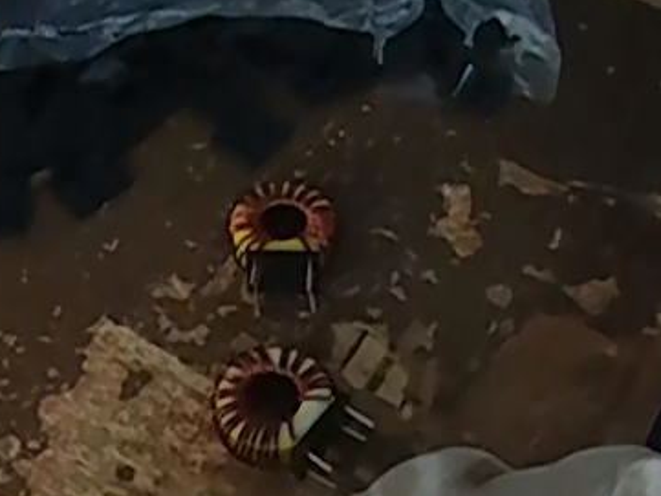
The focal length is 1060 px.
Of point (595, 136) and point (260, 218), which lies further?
point (595, 136)

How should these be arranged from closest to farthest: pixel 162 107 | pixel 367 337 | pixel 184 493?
pixel 184 493
pixel 367 337
pixel 162 107

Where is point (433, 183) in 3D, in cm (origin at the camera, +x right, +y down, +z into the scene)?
(5.0, -3.1, 52.0)

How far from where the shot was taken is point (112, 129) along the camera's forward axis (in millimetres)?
519

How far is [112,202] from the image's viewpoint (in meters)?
0.507

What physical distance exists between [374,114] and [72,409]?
0.215m

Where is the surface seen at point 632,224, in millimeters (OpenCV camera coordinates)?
(143, -11, 508)

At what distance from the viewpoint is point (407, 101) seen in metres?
0.549

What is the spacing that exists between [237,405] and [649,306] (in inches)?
7.67

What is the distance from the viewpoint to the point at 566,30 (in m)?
0.576

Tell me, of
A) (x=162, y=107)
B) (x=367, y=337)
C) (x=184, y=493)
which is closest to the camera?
(x=184, y=493)

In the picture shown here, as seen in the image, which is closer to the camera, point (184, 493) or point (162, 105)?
point (184, 493)

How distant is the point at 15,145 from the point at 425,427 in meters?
0.243

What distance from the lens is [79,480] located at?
1.415 ft

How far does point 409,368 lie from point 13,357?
17.4cm

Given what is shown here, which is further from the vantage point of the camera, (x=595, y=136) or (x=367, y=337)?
(x=595, y=136)

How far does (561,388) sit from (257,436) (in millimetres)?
134

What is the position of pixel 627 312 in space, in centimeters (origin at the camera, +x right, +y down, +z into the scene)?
(13.3, 2.9, 48.4)

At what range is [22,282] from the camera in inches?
19.00

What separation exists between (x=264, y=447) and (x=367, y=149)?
17.3 centimetres

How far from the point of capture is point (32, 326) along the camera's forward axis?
0.471m

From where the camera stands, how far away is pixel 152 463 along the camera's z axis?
0.438 m

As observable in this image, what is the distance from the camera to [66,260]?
0.489 m
